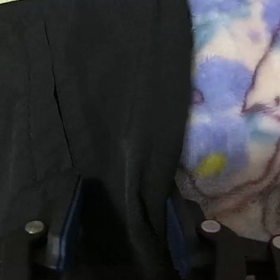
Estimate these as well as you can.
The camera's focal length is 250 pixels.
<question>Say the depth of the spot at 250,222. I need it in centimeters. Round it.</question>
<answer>The camera is 10cm from the spot at 250,222.</answer>
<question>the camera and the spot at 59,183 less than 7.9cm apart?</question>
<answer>No.</answer>
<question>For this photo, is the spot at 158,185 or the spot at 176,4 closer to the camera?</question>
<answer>The spot at 158,185 sits closer.</answer>
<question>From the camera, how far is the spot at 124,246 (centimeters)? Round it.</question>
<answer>About 11cm.</answer>
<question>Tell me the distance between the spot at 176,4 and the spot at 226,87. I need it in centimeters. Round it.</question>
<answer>6cm or so.</answer>
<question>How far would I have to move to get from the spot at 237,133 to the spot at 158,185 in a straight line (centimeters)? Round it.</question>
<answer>Roughly 4cm.</answer>
